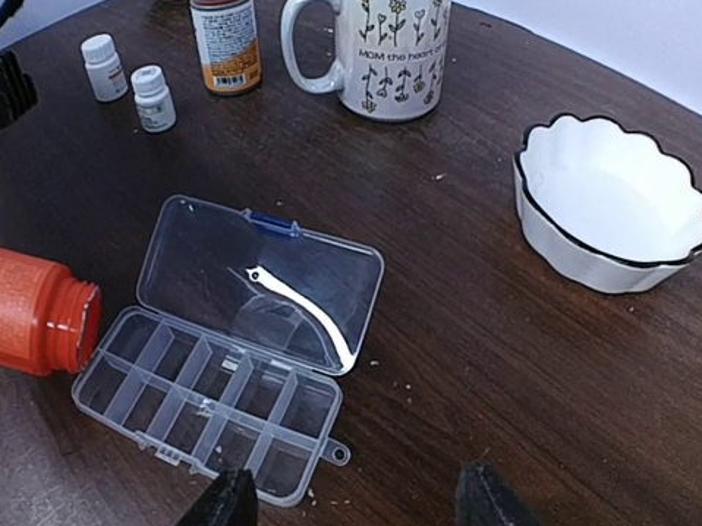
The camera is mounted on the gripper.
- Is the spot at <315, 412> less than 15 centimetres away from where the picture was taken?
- Nope
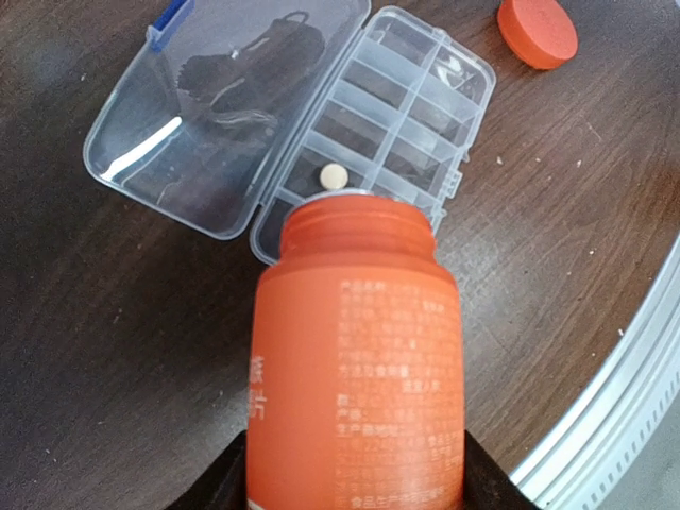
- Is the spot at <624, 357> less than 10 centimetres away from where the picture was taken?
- Nope
